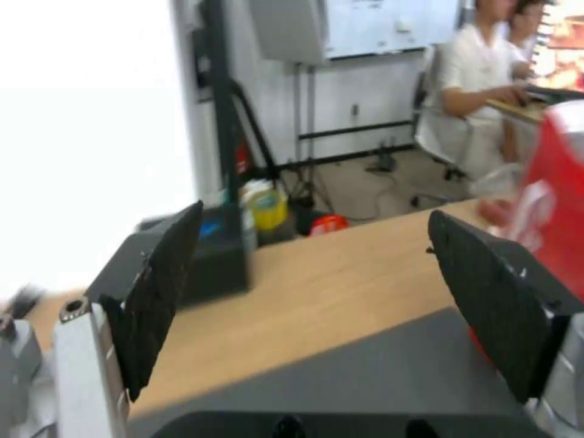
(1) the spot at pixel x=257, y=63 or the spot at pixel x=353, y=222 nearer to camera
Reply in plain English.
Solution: Out of the spot at pixel x=257, y=63 and the spot at pixel x=353, y=222, closest to the camera is the spot at pixel x=353, y=222.
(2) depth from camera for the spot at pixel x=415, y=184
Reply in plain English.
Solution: The picture puts the spot at pixel x=415, y=184 at a depth of 2.72 m.
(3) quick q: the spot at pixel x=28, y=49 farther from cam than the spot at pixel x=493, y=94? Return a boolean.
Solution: false
